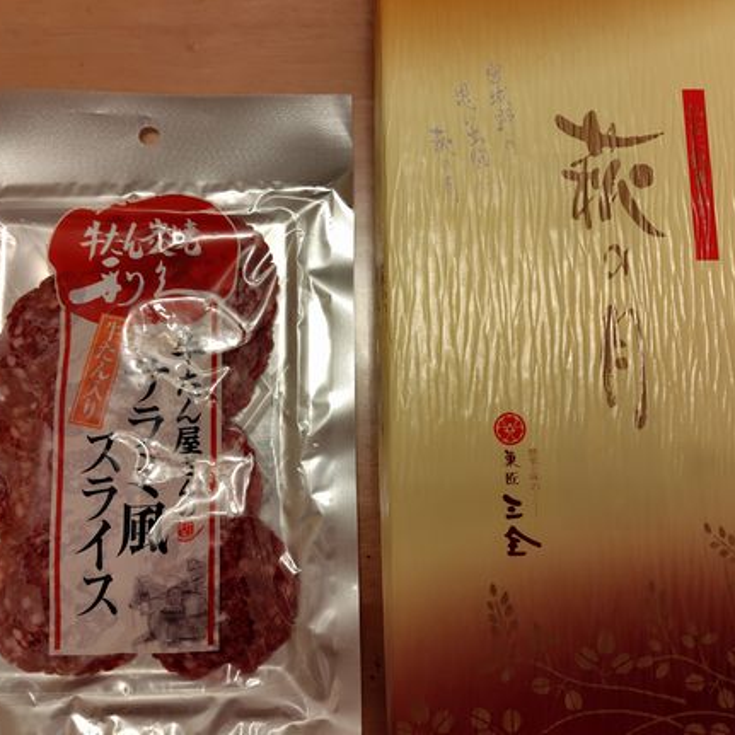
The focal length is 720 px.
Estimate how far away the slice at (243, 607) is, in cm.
24.7
